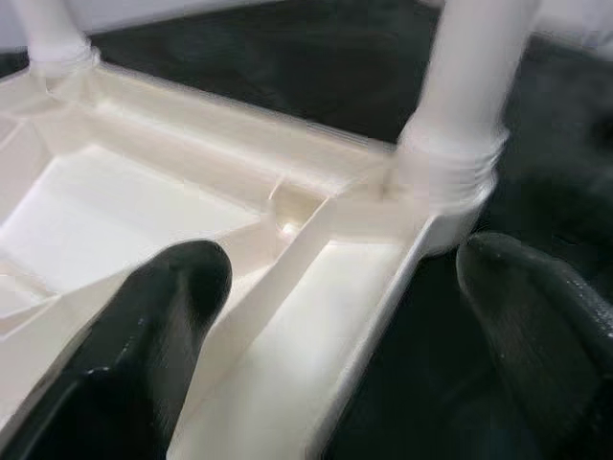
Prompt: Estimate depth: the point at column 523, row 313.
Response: 77 mm

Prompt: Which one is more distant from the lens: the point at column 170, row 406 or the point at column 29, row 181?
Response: the point at column 29, row 181

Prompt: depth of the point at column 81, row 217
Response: 236 mm

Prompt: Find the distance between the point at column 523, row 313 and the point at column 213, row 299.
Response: 65 mm

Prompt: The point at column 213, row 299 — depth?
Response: 91 mm

